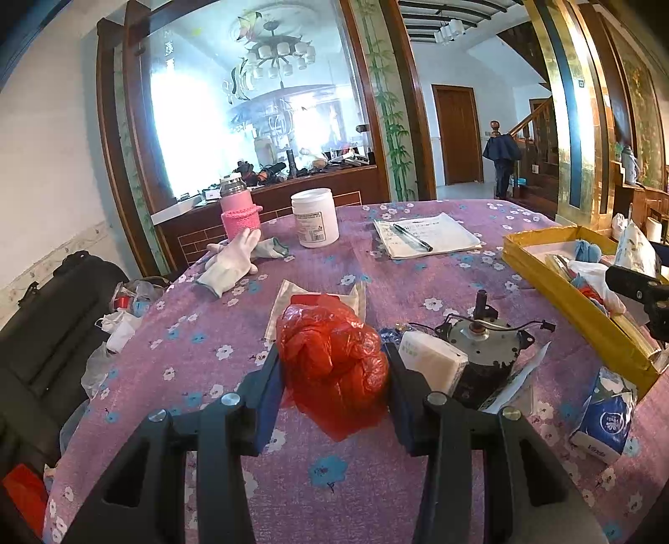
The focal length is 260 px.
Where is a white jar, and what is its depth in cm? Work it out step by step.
Location: (314, 218)
Edges: (295, 221), (336, 215)
Size in the image = √((336 − 295)² + (221 − 215)²) = 41 px
Physical size ≈ 8.4 cm
Depth = focal length × physical size / size in the image = 260 × 8.4 / 41 = 53.3 cm
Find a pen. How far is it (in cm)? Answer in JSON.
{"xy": [415, 238], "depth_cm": 44.9}
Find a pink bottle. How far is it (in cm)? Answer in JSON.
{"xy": [241, 211], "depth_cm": 48.3}
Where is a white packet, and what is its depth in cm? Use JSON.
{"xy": [431, 360], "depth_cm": 14.9}
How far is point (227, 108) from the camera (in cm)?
110.0
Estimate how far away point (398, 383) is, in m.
0.088
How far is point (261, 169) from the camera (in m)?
1.162
